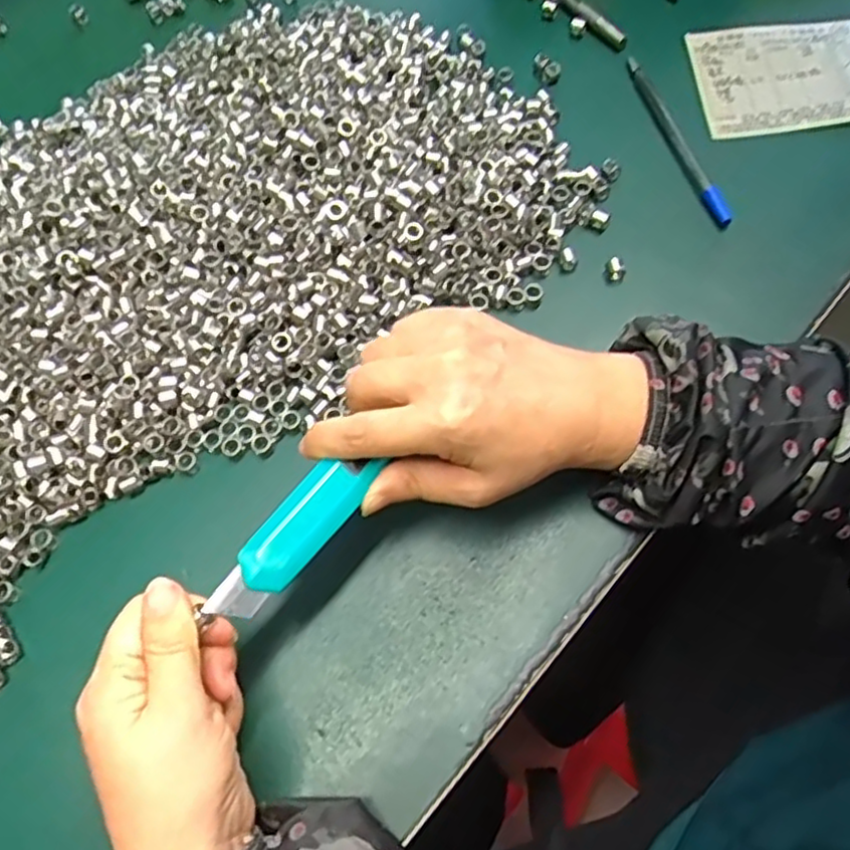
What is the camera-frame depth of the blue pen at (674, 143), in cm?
41.3
